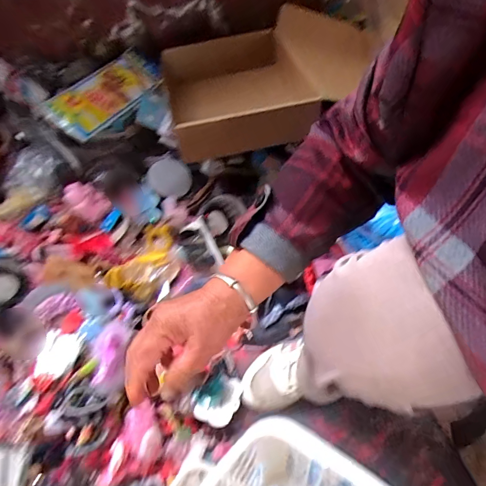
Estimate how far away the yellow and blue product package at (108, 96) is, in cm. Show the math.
Edges: (57, 127), (155, 64)
True size ≈ 25.7 cm
Size in the image = √((155 - 57)² + (127 - 64)²) = 117 px
Focal length ≈ 340 px
Distance = focal length × true size / size in the image = 340 × 25.7 / 117 = 74.7 cm
